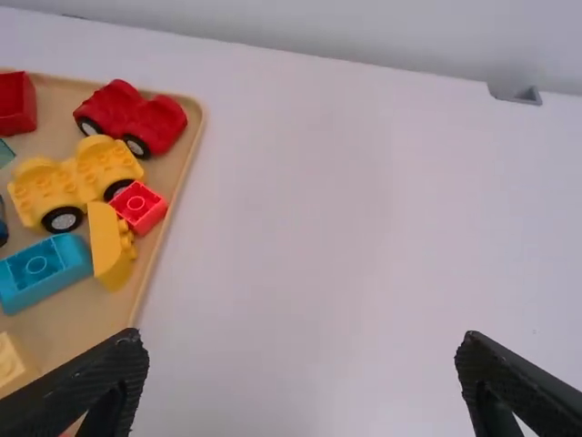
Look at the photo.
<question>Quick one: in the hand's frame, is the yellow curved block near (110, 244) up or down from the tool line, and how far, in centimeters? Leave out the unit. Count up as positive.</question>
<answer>-5.3</answer>
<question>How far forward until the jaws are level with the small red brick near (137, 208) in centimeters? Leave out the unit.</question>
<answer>19.4</answer>
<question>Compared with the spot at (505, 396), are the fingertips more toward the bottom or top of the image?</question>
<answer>top</answer>
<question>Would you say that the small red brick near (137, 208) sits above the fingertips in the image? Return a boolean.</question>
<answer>true</answer>
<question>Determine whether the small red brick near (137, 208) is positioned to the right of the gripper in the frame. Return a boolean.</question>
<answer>false</answer>
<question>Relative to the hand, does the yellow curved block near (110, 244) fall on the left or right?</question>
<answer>left</answer>
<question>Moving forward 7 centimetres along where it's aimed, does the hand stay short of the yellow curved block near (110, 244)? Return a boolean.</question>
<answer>true</answer>
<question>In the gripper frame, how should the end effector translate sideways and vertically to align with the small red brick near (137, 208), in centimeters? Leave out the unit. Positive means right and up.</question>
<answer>[-13.2, -4.4]</answer>
